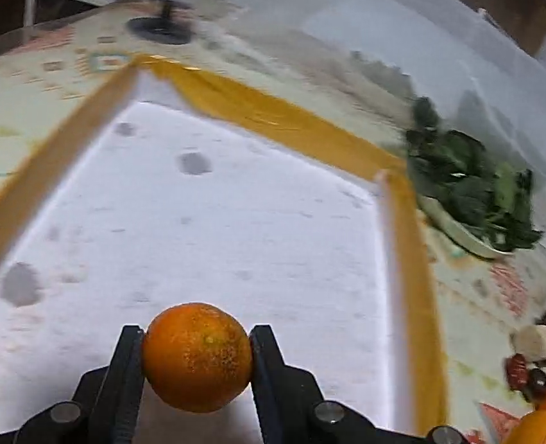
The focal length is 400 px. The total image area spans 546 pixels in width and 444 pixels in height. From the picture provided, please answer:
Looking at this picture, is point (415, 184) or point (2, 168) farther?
point (415, 184)

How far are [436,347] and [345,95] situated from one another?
360 millimetres

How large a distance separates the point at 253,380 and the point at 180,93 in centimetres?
24.7

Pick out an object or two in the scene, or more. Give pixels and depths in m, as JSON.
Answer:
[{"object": "yellow-rimmed tray", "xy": [254, 101], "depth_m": 0.299}, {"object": "orange", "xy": [198, 355], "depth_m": 0.100}]

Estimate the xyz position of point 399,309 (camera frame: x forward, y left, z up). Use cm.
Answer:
(24.3, -8.4, -5.5)

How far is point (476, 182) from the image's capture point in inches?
12.99

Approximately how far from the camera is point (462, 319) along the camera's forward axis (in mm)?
289

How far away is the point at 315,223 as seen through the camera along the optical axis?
10.99 inches

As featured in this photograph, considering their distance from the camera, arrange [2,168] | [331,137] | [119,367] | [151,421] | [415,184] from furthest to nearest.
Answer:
[415,184] → [331,137] → [2,168] → [151,421] → [119,367]

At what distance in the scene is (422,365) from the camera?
19.9 centimetres

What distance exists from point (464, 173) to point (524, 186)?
0.12 m

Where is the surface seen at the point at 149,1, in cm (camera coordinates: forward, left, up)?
(48.6, 16.3, 32.1)

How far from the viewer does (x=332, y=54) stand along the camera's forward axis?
19.71 inches

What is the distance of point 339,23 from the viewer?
1.557 ft

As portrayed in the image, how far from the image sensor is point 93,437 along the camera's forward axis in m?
0.07

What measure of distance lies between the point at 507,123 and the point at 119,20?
58.3 centimetres

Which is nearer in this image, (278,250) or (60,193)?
(60,193)

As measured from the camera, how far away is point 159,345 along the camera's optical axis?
10.3 centimetres
